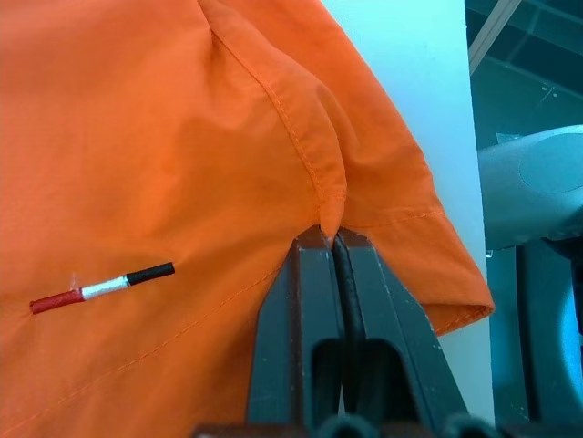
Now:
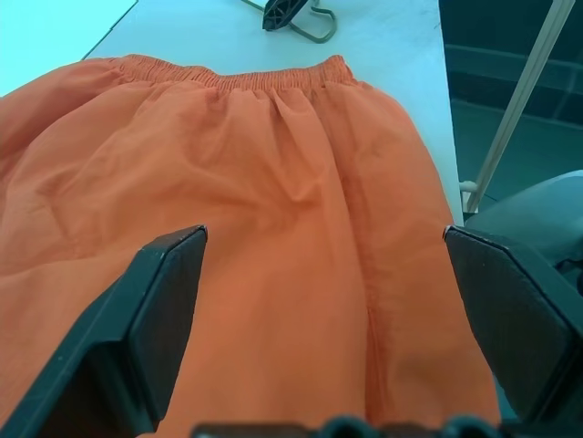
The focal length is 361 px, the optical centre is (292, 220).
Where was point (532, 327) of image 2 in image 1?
on the gripper
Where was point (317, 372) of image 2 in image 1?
out of view
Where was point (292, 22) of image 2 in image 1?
out of view
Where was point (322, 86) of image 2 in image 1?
out of view
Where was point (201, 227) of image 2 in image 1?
on the gripper
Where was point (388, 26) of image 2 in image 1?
out of view
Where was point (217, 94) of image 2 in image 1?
out of view
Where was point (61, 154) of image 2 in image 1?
out of view
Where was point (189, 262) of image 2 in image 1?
on the gripper
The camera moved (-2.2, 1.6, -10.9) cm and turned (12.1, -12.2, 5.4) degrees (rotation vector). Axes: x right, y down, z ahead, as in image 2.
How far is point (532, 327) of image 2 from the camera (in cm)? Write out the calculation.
Match in image 1: it moves with the camera, so can't triangulate
Depth by eye ~ 6.7 cm
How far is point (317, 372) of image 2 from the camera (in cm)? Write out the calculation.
Match in image 1: out of view, so can't triangulate
Depth by eye ~ 15.0 cm
